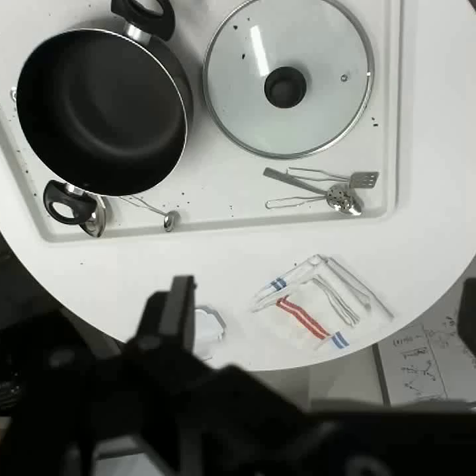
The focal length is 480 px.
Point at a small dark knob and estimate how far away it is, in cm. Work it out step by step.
Location: (284, 81)
Edge pixels: (264, 87), (306, 87)
Span in pixels = 306 − 264 = 42 px
Physical span ≈ 5.7 cm
Depth = focal length × physical span ÷ span in pixels = 480 × 5.7 ÷ 42 = 65.1 cm
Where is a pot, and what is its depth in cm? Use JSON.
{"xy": [102, 90], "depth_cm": 76.1}
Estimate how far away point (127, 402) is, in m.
0.112
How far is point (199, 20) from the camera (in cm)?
68.4
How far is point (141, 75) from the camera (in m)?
0.739
